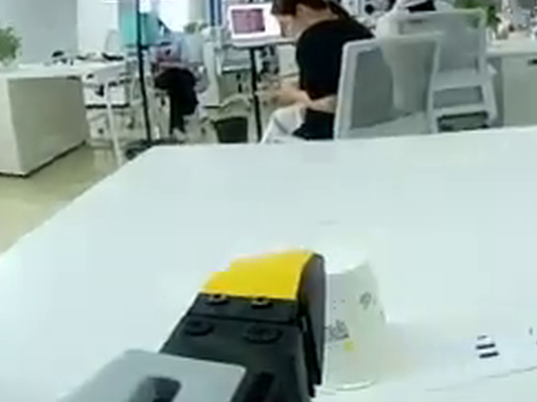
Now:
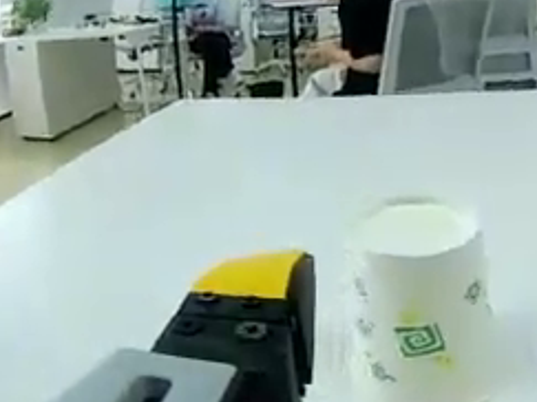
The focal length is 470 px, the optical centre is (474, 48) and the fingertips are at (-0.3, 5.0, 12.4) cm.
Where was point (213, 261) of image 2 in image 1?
[219, 267]
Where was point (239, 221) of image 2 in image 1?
[218, 256]
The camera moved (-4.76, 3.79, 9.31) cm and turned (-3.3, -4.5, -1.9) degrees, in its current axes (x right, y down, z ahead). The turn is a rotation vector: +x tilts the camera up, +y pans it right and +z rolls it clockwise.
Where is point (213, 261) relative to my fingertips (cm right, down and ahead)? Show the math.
In image 1: (219, 267)
Lens distortion: too large to triangulate
Depth ≈ 24.9 cm
Right of the camera ≈ -17.0 cm
Down from the camera ≈ 13.9 cm
From the fingertips = (right, down, depth) − fingertips = (-17.0, 13.9, 24.9) − (-0.3, 5.0, 12.4) = (-16.7, 8.9, 12.5) cm
Would the fingertips close on that exact spot? no
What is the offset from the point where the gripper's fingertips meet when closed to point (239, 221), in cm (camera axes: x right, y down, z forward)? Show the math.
In image 1: (218, 256)
Lens distortion: too large to triangulate
Depth ≈ 30.9 cm
Right of the camera ≈ -17.9 cm
Down from the camera ≈ 13.3 cm
From the fingertips = (right, down, depth) − fingertips = (-17.9, 13.3, 30.9) − (-0.3, 5.0, 12.4) = (-17.6, 8.3, 18.5) cm
Would the fingertips close on that exact spot? no
